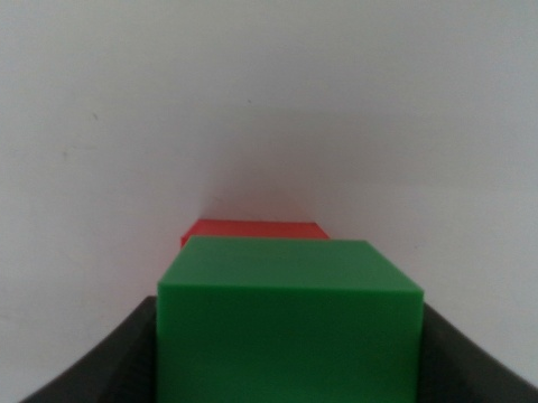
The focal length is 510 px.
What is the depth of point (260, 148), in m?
0.201
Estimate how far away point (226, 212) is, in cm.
20.2
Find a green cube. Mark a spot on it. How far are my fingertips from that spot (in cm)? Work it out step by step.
Where the fingertips would meet: at (276, 340), depth: about 11.9 cm
Green cube: at (290, 312), depth: about 9.7 cm
Forward = object depth - fingertip depth = 9.7 - 11.9 = -2.2 cm
Right of the fingertips: about 0.2 cm
Down from the fingertips: about -1.1 cm
Distance = sqrt(forward^2 + right^2 + down^2) = sqrt((-2.2)^2 + 0.2^2 + (-1.1)^2) = 2.5 cm
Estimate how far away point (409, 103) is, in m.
0.202
